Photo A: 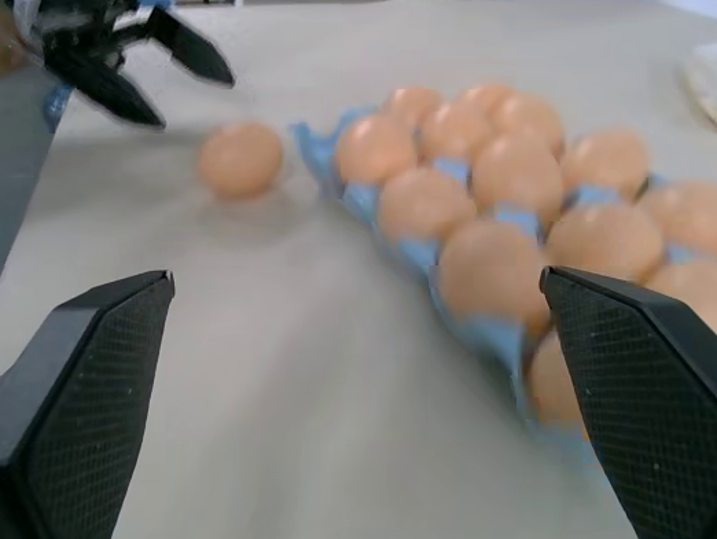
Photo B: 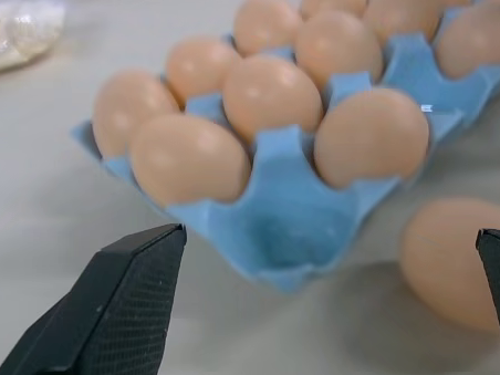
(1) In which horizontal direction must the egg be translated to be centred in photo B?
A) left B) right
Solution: A)
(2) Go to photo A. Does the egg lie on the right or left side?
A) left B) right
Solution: A)
